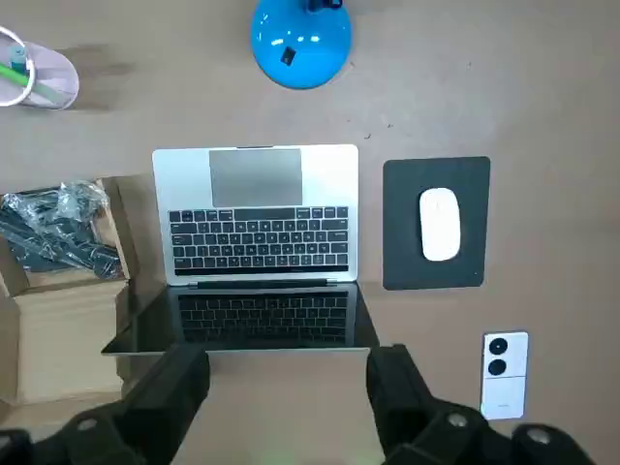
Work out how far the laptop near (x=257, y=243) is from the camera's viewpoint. 23 in
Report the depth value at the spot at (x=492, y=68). 21 in
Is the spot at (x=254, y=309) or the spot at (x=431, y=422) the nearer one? The spot at (x=431, y=422)
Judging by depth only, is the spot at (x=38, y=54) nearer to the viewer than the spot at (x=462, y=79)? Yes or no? Yes
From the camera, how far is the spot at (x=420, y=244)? 23 in
